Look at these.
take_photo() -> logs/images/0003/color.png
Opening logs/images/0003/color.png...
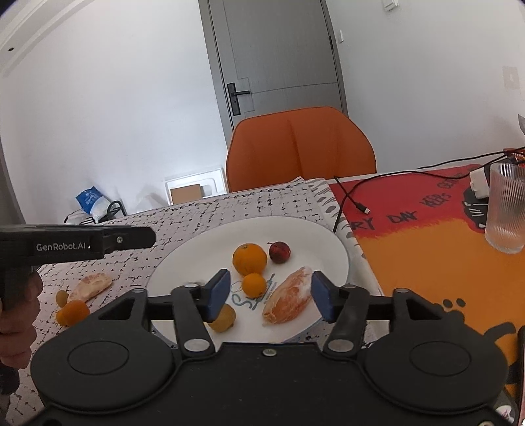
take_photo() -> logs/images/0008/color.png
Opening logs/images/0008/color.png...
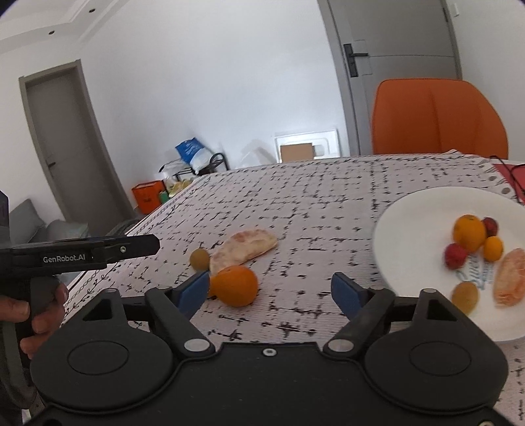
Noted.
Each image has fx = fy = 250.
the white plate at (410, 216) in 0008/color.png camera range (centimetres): 23
